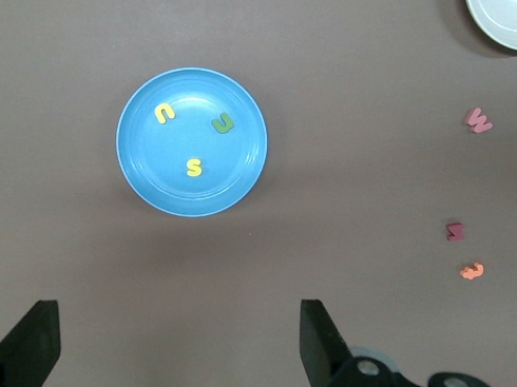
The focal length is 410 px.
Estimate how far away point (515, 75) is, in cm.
55.5
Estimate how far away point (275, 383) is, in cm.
61.8
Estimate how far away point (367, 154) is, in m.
0.567
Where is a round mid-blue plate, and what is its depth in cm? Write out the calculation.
Location: (144, 174)
Edge pixels: (116, 142), (267, 142)
Span in the image = 267 - 116 = 151 px
Real span ≈ 19.7 cm
Distance = focal length * real span / span in the image = 410 * 19.7 / 151 = 53.5 cm
